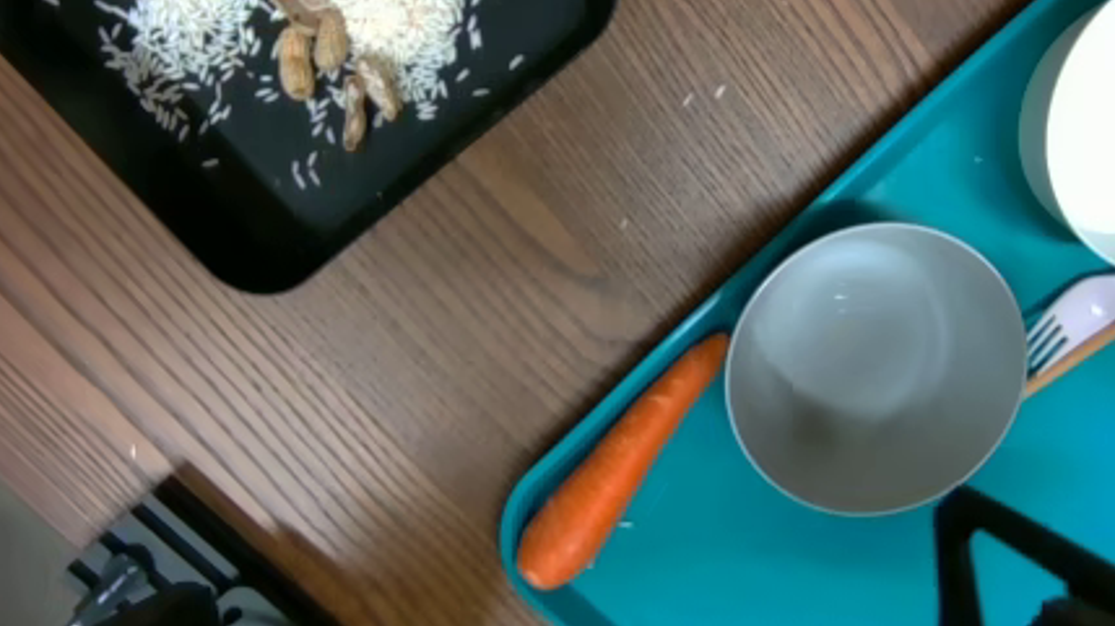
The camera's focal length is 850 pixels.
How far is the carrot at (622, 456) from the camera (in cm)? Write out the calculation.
True span ≈ 13.0 cm
Edges: (532, 582), (709, 338)
Span in the image = √((709 − 532)² + (582 − 338)²) = 301 px
Depth = focal length × true span / span in the image = 850 × 13.0 / 301 = 36.7 cm
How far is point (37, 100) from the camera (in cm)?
32.3
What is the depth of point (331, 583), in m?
0.388
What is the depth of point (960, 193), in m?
0.358
